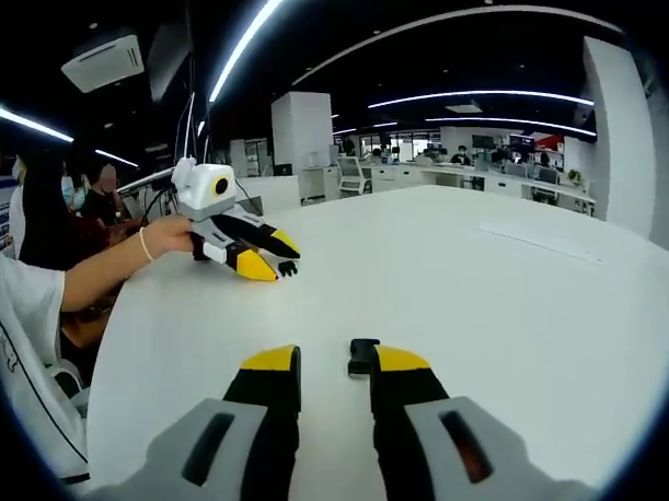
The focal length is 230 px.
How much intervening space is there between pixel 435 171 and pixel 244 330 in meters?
2.915

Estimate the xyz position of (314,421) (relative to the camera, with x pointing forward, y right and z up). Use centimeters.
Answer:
(11.0, -1.2, -10.3)

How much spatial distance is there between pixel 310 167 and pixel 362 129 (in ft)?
7.063

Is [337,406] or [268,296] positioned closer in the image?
[337,406]

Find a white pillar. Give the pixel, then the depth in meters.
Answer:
(298,136), 4.243 meters

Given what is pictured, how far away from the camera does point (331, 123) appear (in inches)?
178.99

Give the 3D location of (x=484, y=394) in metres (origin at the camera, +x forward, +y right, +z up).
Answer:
(0.107, 0.100, -0.097)

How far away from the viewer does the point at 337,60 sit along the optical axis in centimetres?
303.5

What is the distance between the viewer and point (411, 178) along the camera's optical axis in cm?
260.6

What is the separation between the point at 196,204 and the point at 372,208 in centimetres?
46.0

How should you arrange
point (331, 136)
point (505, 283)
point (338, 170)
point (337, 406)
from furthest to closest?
1. point (331, 136)
2. point (338, 170)
3. point (505, 283)
4. point (337, 406)

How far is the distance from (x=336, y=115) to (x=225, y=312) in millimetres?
6050

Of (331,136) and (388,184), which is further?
(331,136)

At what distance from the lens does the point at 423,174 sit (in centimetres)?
251.4

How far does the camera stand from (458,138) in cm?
479.1

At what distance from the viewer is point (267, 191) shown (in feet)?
6.362

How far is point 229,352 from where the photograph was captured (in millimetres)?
163

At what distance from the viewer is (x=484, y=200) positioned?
683 millimetres

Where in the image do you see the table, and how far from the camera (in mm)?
(512, 305), 187 mm
